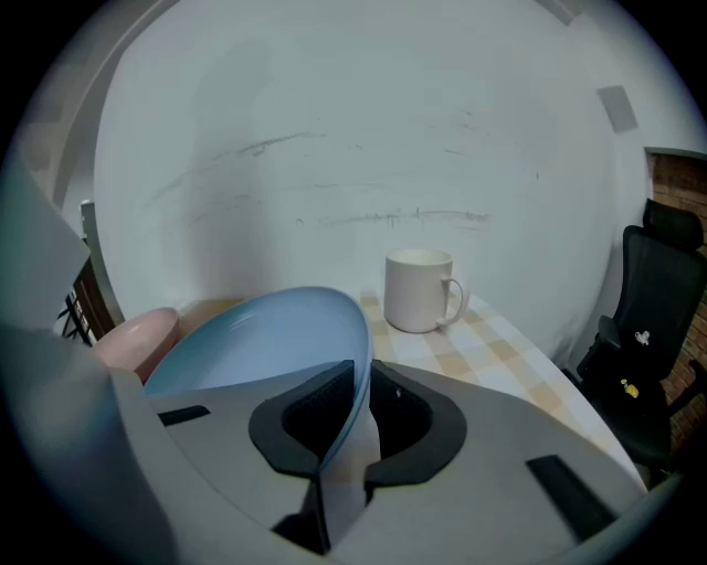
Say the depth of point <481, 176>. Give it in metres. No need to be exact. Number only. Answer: 0.24
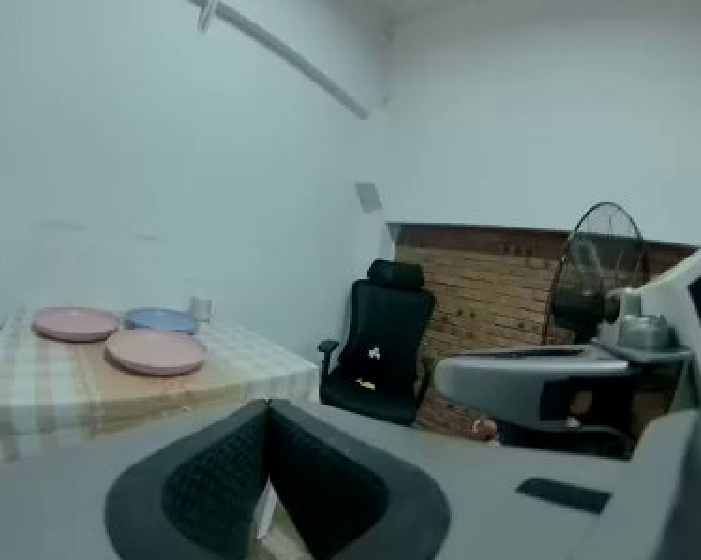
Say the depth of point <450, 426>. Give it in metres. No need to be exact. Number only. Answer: 1.87
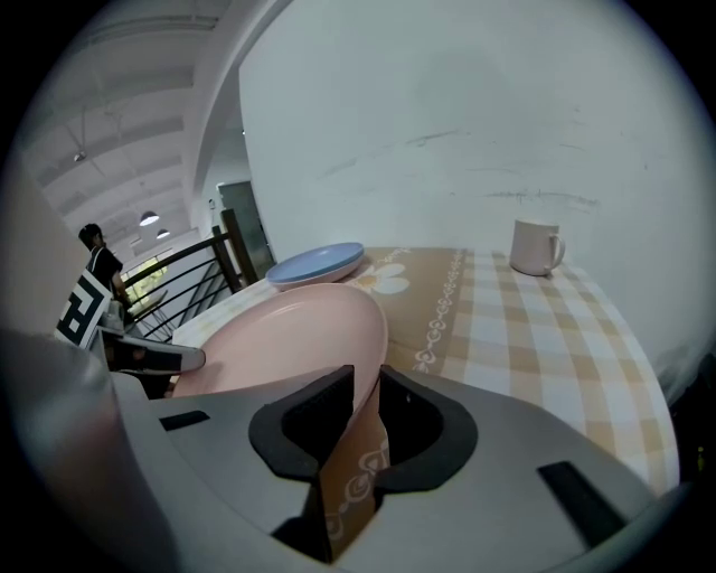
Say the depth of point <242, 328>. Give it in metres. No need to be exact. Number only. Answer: 0.21
